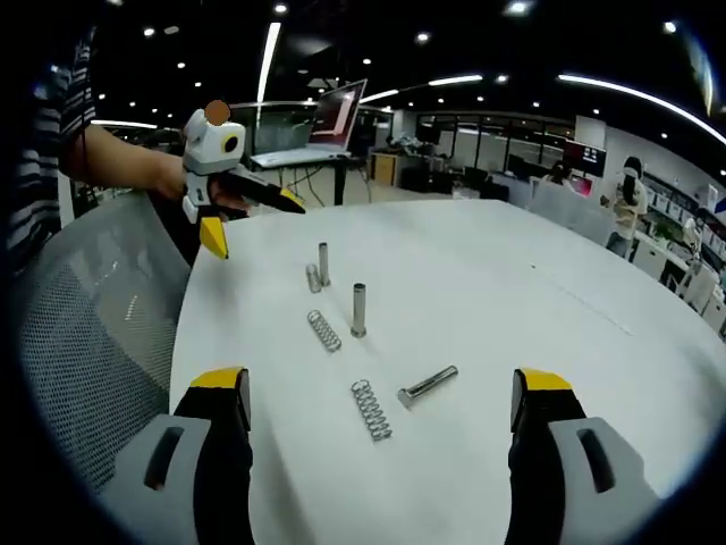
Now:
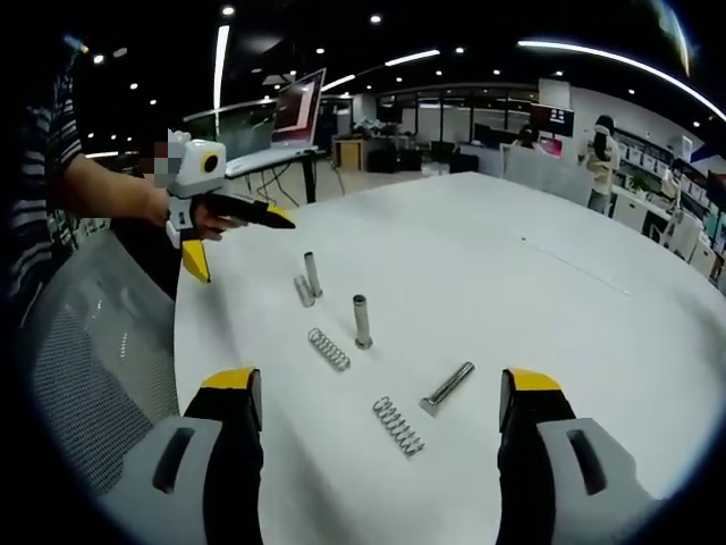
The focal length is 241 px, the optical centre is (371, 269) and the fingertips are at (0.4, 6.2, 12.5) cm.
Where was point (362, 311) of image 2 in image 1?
[360, 298]
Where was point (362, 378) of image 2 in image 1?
[350, 362]
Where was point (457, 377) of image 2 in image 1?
[439, 377]
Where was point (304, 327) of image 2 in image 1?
[307, 309]
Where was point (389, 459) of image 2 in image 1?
[357, 440]
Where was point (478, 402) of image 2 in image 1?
[454, 404]
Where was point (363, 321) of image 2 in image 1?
[360, 309]
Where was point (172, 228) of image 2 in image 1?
[190, 203]
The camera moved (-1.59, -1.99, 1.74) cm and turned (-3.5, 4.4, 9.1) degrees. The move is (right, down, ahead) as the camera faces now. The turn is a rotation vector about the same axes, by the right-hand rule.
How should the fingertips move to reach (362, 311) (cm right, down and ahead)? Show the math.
Match in image 1: (360, 298)
Lens distortion: small
Corrected for the turn = (360, 298) rotated by (3.5, -4.4, -9.1) degrees = (345, 286)
Parallax in y = 286 − 311 = -25 px
Pixels from centre = 286 − 269 = 17 px
Depth = (focal length × move down − pixels from centre × move ahead) / parallax = (241 × (-1.99) − 17 × 1.74) / (-25) = (-479.59 − 29.58) / (-25) = -509.17 / (-25) = 20.4 cm
Right of the camera = (x − centre x) × depth / focal length = (362 − 371) × 20.4 / 241 = -0.8 cm
Down from the camera = (y − centre y) × depth / focal length = (311 − 269) × 20.4 / 241 = 3.6 cm
Offset = (right, down, depth) − fingertips = (-0.8, 3.6, 20.4) − (0.4, 6.2, 12.5) = (-1.2, -2.6, 7.9) cm
Would the fingertips close on that exact spot? no
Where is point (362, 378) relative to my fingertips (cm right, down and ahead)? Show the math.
Match in image 1: (350, 362)
Lens distortion: too large to triangulate
Depth by eye ≈ 19.6 cm
Right of the camera ≈ -0.8 cm
Down from the camera ≈ 9.5 cm
Offset = (right, down, depth) − fingertips = (-0.8, 9.5, 19.6) − (0.4, 6.2, 12.5) = (-1.2, 3.3, 7.1) cm
Would the fingertips close on that exact spot? no
